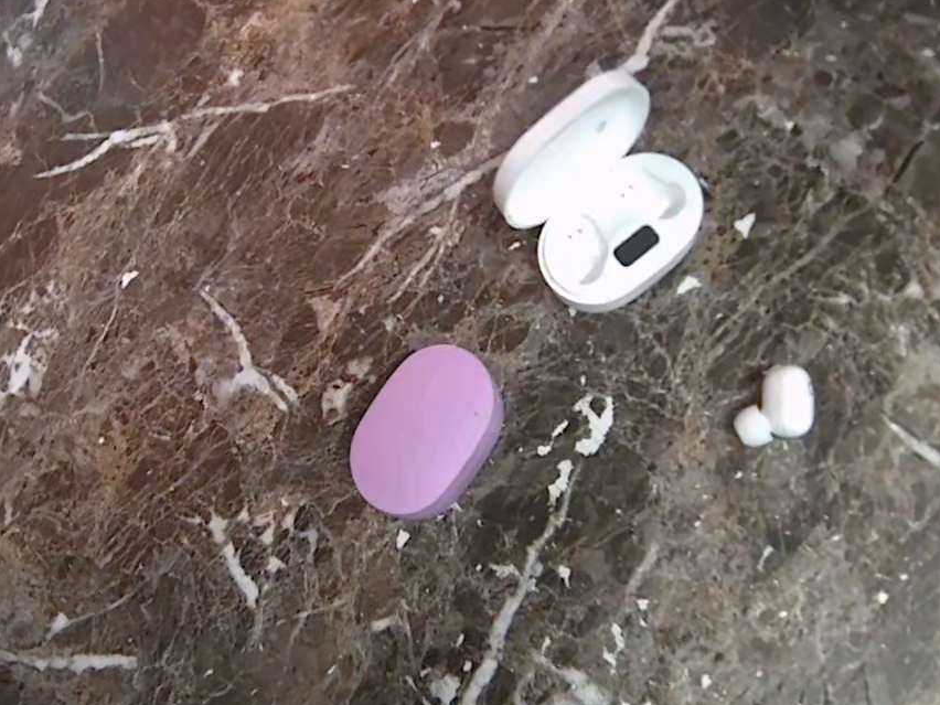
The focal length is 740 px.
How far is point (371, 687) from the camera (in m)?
0.26
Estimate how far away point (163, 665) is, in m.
0.29
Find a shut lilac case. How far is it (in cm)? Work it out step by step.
Location: (426, 431)
Opposite edges: (372, 507), (481, 361)
Apparent size = √((481 − 372)² + (507 − 361)²) = 182 px
True size ≈ 5.9 cm
Distance from the camera = focal length × true size / apparent size = 740 × 5.9 / 182 = 24.0 cm
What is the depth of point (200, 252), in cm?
33.0
